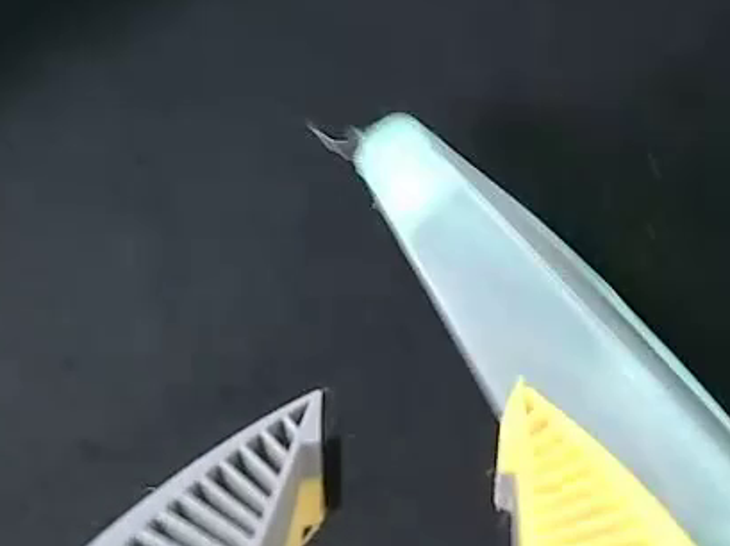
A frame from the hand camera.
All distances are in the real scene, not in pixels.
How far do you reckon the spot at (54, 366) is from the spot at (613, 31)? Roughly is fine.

0.31 m

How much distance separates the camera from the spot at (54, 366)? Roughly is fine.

0.39 m

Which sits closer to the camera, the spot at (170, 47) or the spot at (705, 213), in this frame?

the spot at (705, 213)

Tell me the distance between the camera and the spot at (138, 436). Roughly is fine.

0.37 m

